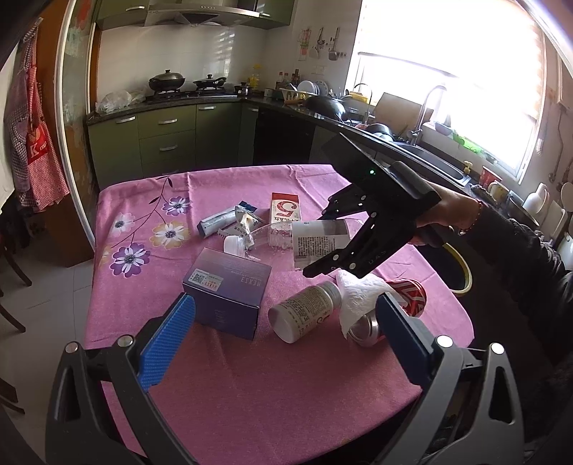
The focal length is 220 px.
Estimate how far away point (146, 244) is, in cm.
31.0
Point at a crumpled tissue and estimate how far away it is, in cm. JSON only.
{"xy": [362, 297], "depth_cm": 22.5}
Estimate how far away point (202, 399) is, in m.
0.16
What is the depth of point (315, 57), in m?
1.44
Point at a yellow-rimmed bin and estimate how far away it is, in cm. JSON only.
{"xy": [458, 268], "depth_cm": 48.7}
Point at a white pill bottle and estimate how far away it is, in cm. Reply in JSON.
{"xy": [304, 315], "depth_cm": 21.8}
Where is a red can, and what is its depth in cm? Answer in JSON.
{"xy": [415, 294], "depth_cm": 23.5}
